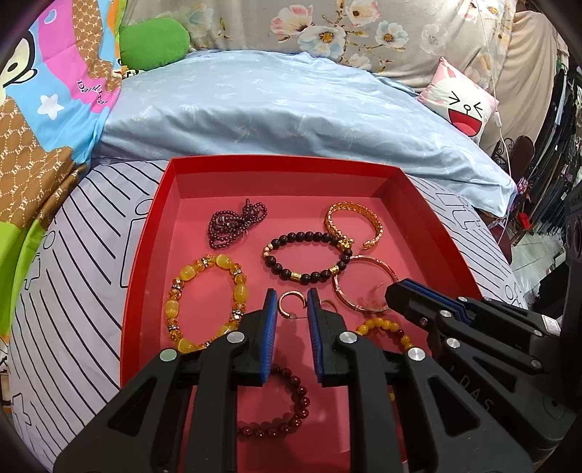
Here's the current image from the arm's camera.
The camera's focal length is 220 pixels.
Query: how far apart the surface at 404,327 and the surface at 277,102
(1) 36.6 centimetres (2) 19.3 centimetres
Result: 1
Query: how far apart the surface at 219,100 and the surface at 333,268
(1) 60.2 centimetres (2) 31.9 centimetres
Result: 2
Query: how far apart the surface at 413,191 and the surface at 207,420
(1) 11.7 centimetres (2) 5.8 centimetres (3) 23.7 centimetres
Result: 3
